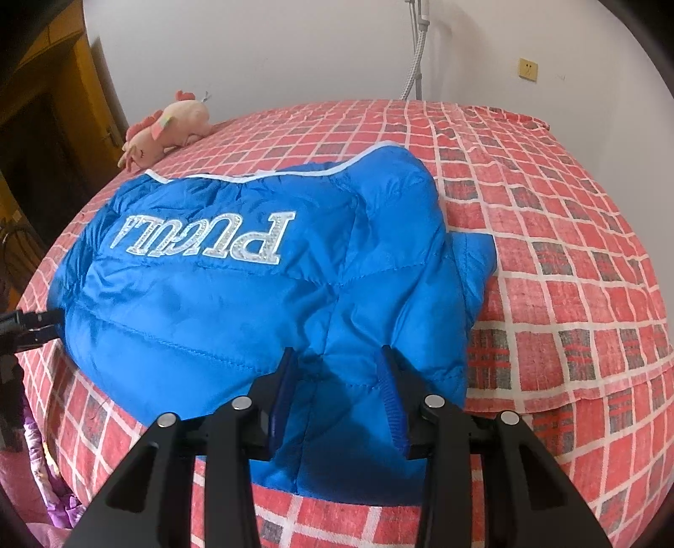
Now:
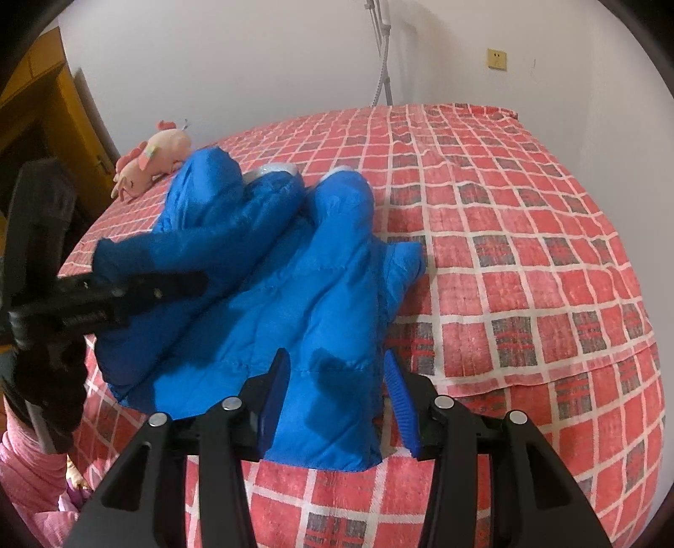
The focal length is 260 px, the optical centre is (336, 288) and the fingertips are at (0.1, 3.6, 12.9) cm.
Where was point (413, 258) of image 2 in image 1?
[489, 252]
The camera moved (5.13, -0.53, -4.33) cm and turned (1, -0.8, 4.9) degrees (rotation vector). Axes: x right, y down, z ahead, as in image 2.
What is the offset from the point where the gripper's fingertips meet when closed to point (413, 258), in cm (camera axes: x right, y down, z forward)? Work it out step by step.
In image 1: (489, 252)
Lens distortion: too large to triangulate
Estimated depth: about 20.3 cm
Right of the camera: about 6.2 cm
Down from the camera: about -2.4 cm
From the fingertips = (right, down, depth) - fingertips = (6.2, -2.4, 20.3) - (0.1, 3.6, 12.9) = (6.1, -6.0, 7.4) cm
Would closing now pinch that exact spot? no
